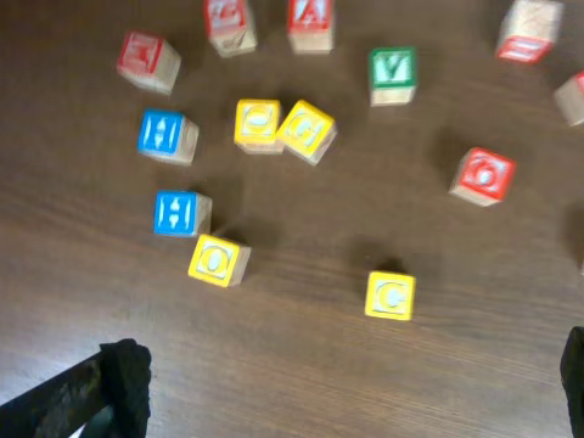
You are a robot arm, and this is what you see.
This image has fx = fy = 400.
(1) Would you say the blue-topped block seen at <181, 212> is wider than 0.02 m? Return JSON.
Solution: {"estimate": true}
(2) How far does the blue-topped block seen at <181, 212> lie from the point of view of this shot, in m? No need to be exact. Return JSON.
Solution: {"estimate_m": 0.28}
